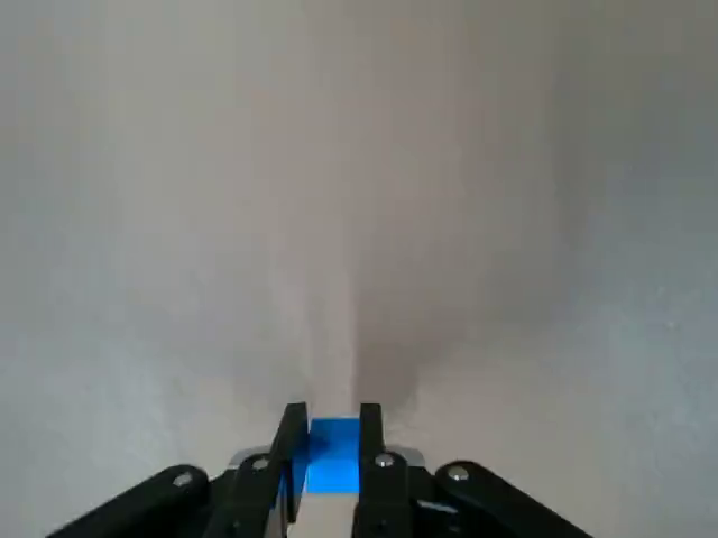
From point x=692, y=283, how far is the small blue cube at x=332, y=464 (m)? Tell me briefly.

About 0.177 metres.

Estimate the depth separation of point x=65, y=175 relative to the small blue cube at x=332, y=464. In m, please. Tell me briefly.

0.057 metres farther.

Estimate the real-world distance between point x=479, y=442 and point x=328, y=142. In m, please. Tell me briefly.

It's about 0.153 metres.

depth from camera for point x=407, y=218
In m, please. Tell me briefly.

0.195 metres.

Distance from point x=65, y=175 to point x=493, y=145 (m)? Tell me briefly.

It's about 0.194 metres.

Please tell me the depth of point x=479, y=442 as seen from the camera. In m, please. Tell me briefly.

About 0.200 metres.

What is the true 3D distance from point x=281, y=225 to point x=407, y=218 (m)? Tell me briefly.

My estimate is 0.057 metres.

Find the distance between point x=328, y=142 and the camera. In m, please. Tell me briefly.

Roughly 0.194 metres from the viewpoint.

